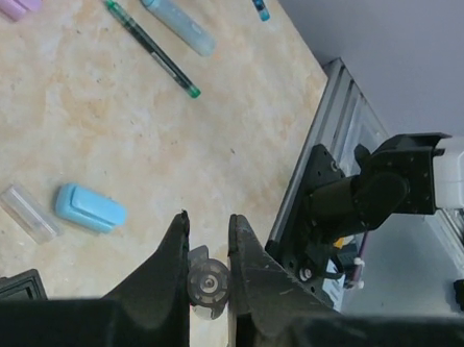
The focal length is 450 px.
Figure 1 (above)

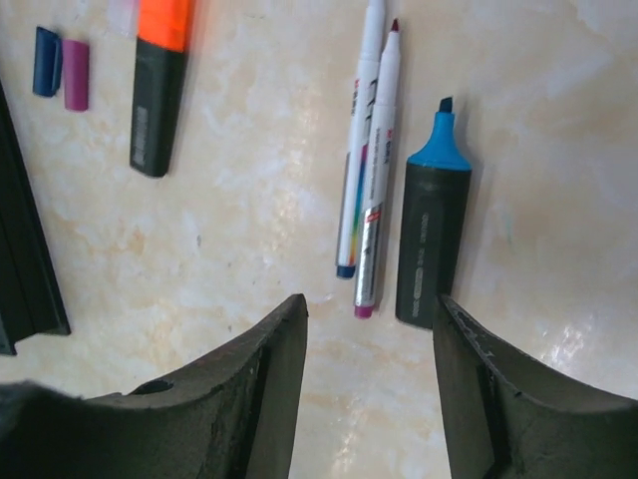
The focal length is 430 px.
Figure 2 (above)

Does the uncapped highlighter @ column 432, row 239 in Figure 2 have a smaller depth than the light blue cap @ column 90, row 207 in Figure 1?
Yes.
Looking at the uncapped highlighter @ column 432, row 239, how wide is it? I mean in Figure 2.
About 0.026 metres.
